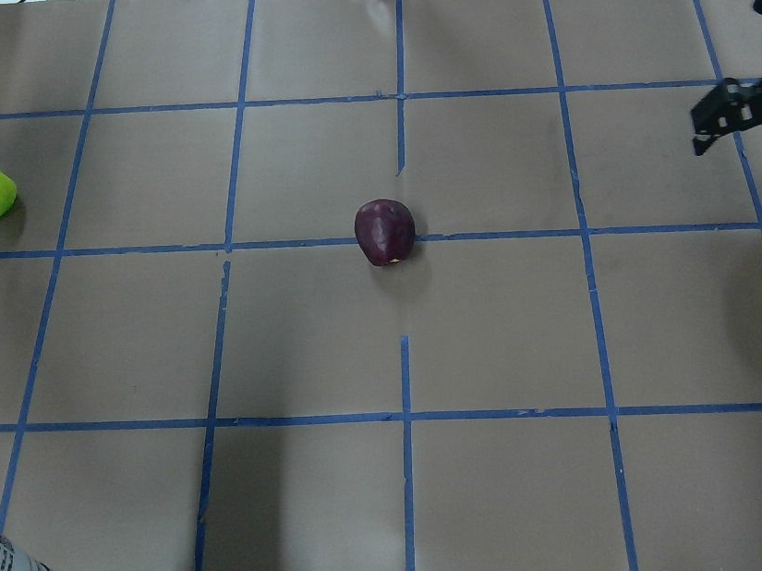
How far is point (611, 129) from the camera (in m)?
0.941
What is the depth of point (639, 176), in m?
0.906
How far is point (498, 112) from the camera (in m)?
0.956
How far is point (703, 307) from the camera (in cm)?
82.6
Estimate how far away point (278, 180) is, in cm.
93.9
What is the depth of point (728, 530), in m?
0.716
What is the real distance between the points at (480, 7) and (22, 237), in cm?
77.6
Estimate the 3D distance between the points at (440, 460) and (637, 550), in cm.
23.6
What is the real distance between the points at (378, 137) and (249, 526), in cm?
54.7
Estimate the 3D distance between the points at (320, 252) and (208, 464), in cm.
30.1
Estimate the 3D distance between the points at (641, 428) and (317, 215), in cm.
49.7
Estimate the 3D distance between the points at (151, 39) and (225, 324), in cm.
51.9
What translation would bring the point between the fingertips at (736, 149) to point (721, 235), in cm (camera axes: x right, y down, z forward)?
6.6, 9.0, 15.8
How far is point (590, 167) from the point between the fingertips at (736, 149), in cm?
23.0
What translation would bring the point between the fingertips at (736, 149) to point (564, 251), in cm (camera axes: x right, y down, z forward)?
-14.4, 11.3, 16.0
